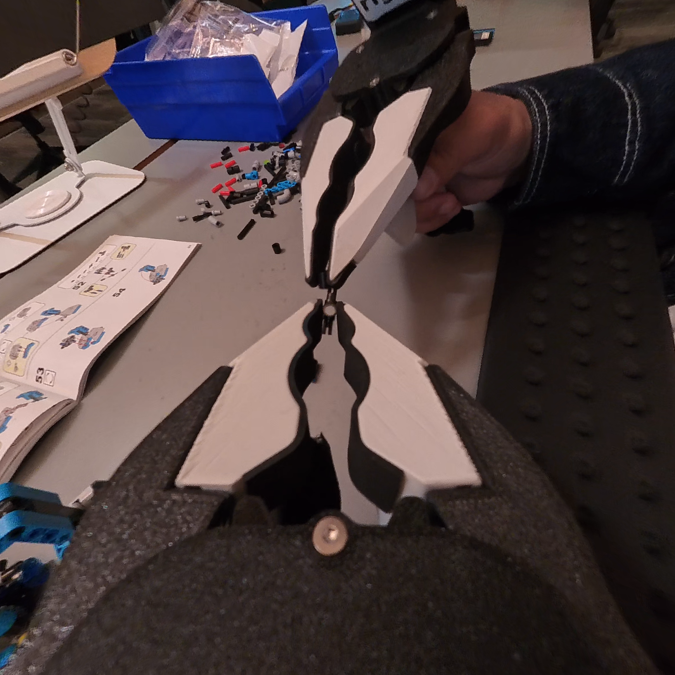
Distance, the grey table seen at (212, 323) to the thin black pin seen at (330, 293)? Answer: 15.9 cm
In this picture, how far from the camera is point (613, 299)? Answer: 20.4 cm
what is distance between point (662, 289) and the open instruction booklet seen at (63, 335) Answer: 44.7 cm
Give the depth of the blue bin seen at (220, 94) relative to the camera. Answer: 40.9 cm
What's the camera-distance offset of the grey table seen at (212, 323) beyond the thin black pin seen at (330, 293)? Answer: 12.0 cm
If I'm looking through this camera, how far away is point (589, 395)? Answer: 17.2 cm
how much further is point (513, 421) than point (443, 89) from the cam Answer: 2.9 cm
